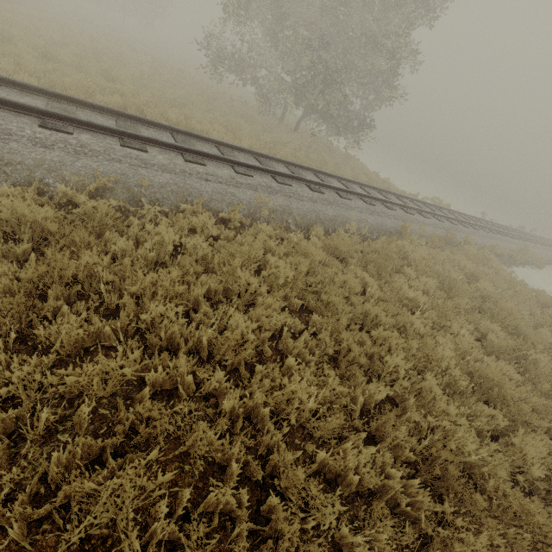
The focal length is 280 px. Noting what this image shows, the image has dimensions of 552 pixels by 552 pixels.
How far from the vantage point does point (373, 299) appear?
591 centimetres

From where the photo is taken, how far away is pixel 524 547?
3.00m

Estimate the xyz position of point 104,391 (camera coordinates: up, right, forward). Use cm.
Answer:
(-116, -172, 277)

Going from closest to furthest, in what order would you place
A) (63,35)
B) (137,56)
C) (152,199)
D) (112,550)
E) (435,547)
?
(112,550)
(435,547)
(152,199)
(63,35)
(137,56)

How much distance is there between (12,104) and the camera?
5.30 metres

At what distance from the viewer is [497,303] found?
327 inches

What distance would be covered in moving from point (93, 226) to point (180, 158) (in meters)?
3.37

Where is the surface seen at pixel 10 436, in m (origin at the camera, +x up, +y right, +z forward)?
(-1.37, -2.26, 2.35)

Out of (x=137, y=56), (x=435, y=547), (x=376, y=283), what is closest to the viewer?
(x=435, y=547)

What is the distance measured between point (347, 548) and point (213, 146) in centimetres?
959

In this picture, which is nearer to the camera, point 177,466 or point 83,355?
point 177,466

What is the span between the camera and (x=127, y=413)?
2.62 m

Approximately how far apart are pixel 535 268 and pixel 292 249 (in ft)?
69.1

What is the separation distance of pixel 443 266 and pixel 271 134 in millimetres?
12195

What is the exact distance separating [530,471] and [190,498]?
4.30 metres

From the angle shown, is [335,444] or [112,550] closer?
[112,550]

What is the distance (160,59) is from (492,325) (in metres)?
27.6

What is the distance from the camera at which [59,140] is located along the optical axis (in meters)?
5.34

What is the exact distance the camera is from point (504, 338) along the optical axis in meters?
6.94

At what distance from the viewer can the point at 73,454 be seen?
7.95 ft

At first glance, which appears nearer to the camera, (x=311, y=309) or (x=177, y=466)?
(x=177, y=466)

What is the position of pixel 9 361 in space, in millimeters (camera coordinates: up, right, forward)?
(-791, -2460, 2543)

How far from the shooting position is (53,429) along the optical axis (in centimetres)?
250
